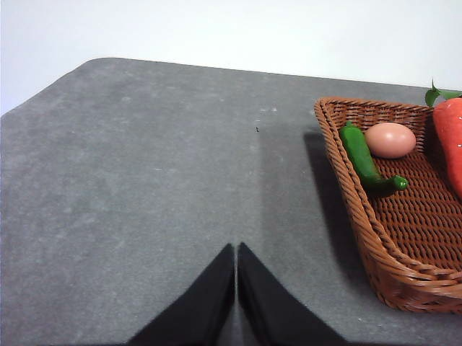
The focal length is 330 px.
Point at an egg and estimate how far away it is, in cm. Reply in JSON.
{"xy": [390, 140], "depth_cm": 39.2}
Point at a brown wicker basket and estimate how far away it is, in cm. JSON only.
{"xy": [390, 252], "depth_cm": 20.5}
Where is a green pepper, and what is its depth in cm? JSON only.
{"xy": [364, 159], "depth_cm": 35.1}
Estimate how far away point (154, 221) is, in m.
0.302
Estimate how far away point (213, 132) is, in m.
0.459
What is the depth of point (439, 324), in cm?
23.9
